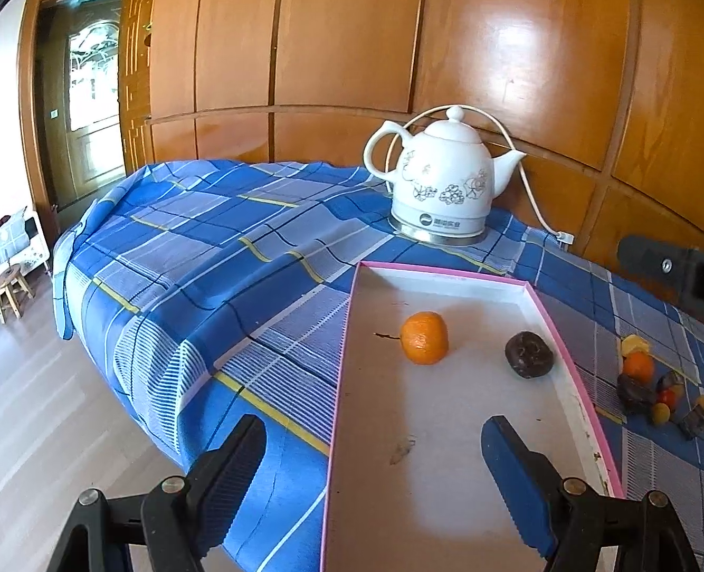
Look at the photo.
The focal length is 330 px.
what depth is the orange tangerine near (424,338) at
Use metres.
0.234
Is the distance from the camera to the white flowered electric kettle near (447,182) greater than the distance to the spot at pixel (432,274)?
yes
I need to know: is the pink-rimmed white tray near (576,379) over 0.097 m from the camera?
yes
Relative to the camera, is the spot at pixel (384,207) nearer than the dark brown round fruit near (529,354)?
no
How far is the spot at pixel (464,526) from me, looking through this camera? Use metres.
0.143
